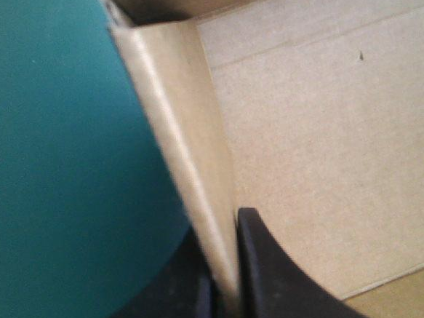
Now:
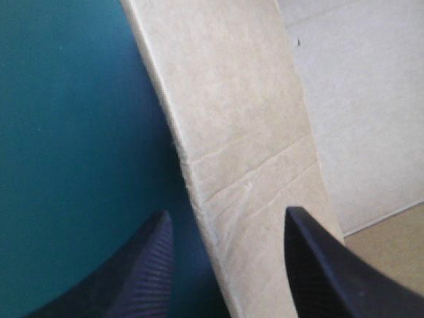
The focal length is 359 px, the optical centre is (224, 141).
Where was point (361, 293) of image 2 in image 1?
on the gripper
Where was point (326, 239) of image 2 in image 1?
on the gripper
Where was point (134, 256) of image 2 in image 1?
on the gripper
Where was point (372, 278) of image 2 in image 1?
on the gripper
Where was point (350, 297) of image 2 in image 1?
on the gripper
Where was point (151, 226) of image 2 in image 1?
on the gripper
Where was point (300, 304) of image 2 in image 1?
on the gripper
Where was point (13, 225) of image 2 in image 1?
out of view
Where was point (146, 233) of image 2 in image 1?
on the gripper
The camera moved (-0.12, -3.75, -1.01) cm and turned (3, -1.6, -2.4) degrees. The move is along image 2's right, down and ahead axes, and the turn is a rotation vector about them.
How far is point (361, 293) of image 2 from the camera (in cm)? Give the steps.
Same point in image 1: it moves with the camera, so can't triangulate
Depth ≈ 7.0 cm
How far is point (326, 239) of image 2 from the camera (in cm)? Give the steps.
Same point in image 1: it moves with the camera, so can't triangulate
Depth ≈ 9.3 cm
